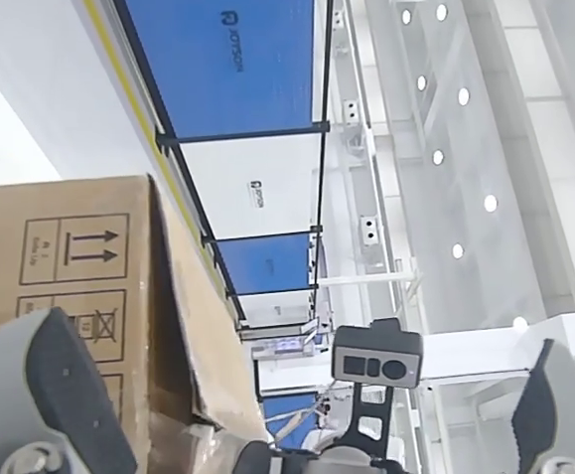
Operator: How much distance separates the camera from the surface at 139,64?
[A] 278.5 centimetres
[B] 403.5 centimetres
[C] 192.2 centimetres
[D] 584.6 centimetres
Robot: A
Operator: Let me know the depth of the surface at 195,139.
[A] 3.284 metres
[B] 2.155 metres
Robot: A
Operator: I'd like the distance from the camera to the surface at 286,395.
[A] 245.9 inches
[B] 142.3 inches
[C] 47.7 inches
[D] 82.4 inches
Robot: A
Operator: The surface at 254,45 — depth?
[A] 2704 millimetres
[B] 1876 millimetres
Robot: A
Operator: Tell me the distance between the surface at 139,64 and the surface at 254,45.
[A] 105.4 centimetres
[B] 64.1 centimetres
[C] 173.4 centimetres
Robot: B
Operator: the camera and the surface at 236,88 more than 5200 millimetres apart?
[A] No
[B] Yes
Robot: A
